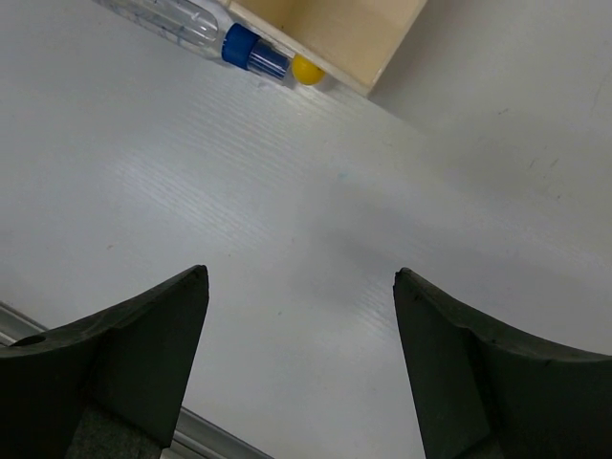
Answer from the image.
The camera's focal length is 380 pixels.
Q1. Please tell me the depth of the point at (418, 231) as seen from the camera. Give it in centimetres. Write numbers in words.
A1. Twenty-six centimetres

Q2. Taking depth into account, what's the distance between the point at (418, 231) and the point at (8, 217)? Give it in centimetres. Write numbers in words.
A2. Thirty-three centimetres

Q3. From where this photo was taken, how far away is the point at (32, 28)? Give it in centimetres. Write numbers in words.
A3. Twenty-six centimetres

